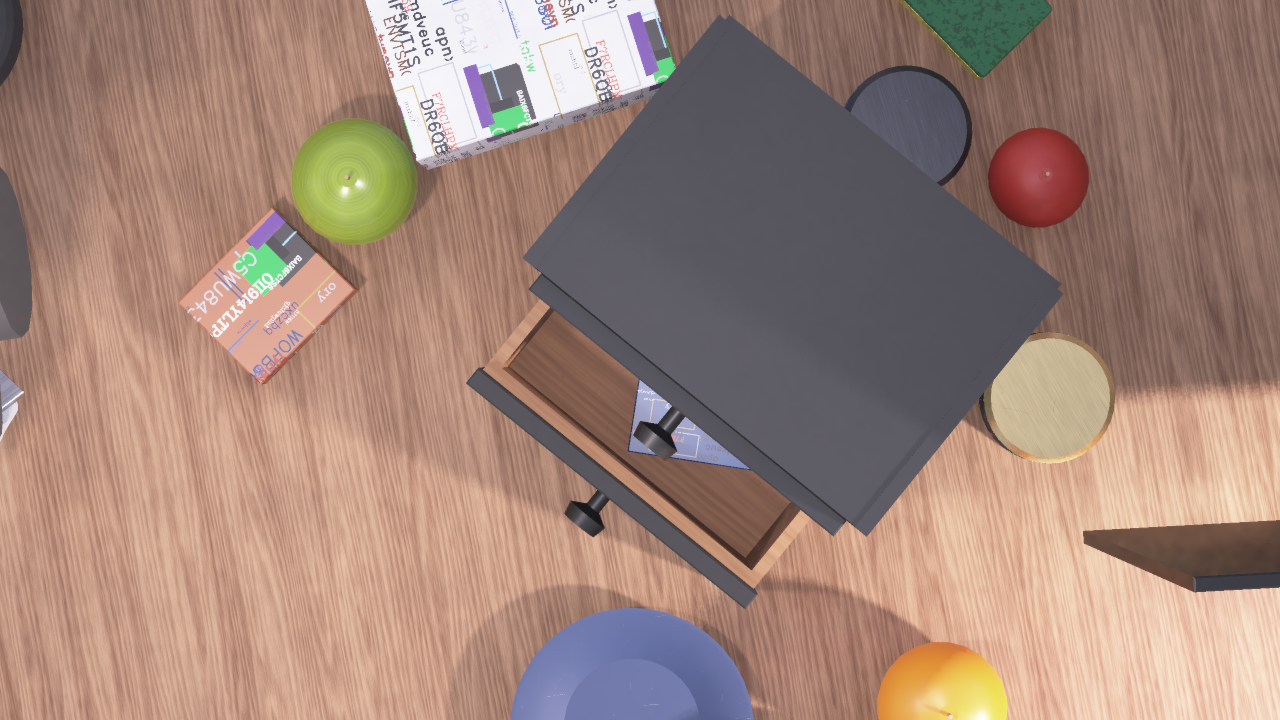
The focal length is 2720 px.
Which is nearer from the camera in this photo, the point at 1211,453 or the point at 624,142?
the point at 624,142

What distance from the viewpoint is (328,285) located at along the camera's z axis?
176.5cm

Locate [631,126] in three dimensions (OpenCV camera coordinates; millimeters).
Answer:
(-5, -129, 1503)

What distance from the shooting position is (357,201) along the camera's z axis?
5.639ft

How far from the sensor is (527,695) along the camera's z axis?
69.96 inches

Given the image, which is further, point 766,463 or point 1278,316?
point 1278,316

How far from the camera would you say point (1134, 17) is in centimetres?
179.1

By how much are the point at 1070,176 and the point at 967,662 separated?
1.038 feet

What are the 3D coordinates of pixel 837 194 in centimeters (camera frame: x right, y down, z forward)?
(10.9, -9.1, 150.4)

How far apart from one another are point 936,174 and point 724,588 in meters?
0.31

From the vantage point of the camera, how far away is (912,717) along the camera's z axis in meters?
1.72

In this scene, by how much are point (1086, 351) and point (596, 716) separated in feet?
1.31

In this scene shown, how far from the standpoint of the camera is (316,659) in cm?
179.3

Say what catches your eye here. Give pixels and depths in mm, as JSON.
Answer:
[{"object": "box", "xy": [268, 296], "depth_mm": 1765}]

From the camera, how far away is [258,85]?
1792 mm

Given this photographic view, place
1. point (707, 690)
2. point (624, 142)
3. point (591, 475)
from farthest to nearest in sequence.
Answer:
1. point (707, 690)
2. point (591, 475)
3. point (624, 142)

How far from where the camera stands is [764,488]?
1781mm

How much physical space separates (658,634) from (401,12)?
43.5 cm
